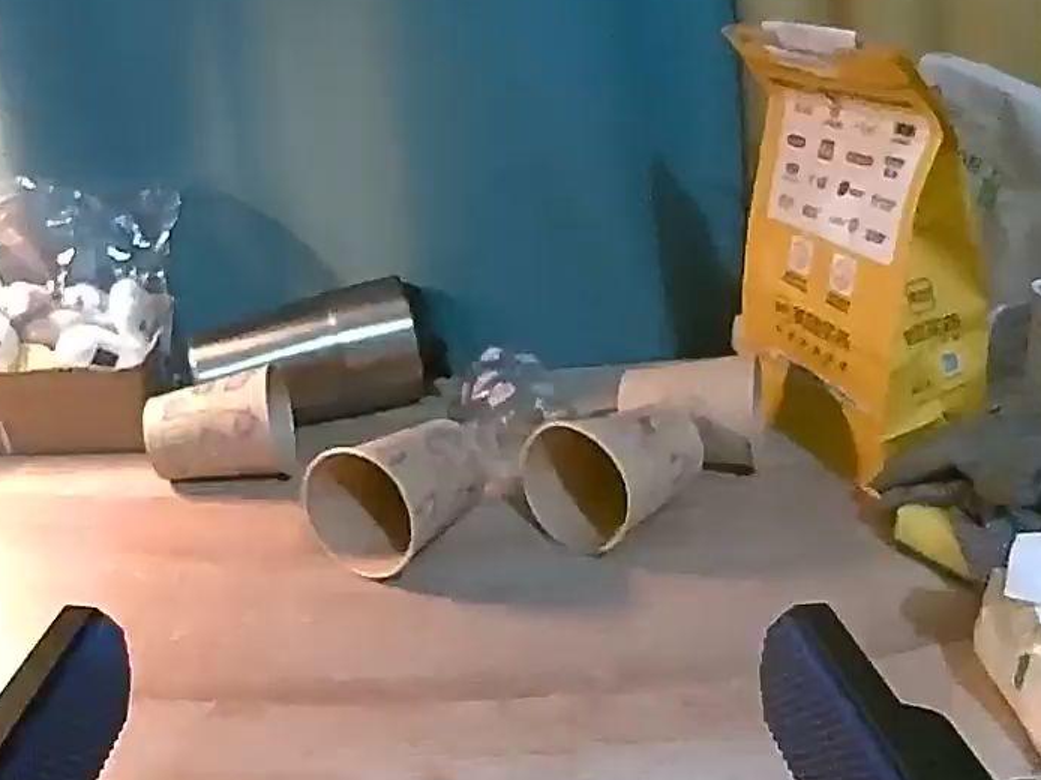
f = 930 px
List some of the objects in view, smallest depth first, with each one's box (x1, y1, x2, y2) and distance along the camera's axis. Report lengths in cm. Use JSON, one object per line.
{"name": "cardboard box", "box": [729, 22, 988, 484], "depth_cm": 46.9}
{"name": "brown paper cup", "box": [303, 420, 486, 580], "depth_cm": 50.6}
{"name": "brown paper cup", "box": [522, 406, 704, 554], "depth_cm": 50.9}
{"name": "brown paper cup", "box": [616, 357, 764, 472], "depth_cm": 51.5}
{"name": "brown paper cup", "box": [142, 366, 296, 482], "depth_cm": 53.7}
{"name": "stainless steel tumbler", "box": [188, 278, 426, 422], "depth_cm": 61.1}

